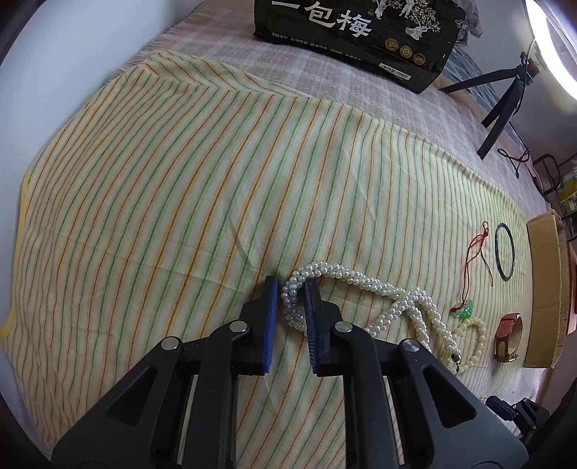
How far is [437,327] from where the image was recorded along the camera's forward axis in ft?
0.413

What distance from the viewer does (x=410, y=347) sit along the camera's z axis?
0.063m

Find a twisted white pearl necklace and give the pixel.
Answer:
[361,281]

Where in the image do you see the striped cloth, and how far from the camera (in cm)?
(180,180), 12.0 cm

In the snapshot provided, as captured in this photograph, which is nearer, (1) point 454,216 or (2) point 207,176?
(2) point 207,176

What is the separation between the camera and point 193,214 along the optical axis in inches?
4.59

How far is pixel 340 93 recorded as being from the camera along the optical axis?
0.177 m

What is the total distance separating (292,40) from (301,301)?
0.264m

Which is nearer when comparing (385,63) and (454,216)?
(454,216)

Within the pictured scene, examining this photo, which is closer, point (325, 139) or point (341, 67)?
point (325, 139)

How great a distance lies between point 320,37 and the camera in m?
0.179

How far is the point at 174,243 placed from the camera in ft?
0.362

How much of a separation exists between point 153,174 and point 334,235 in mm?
119

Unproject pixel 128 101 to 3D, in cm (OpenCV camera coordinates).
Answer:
(-13.4, -10.5, 12.7)

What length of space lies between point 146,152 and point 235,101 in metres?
0.075

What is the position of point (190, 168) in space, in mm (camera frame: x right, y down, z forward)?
(-61, -36, 123)

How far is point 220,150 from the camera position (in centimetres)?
13.1

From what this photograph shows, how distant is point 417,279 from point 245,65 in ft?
0.770

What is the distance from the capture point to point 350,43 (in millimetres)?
179
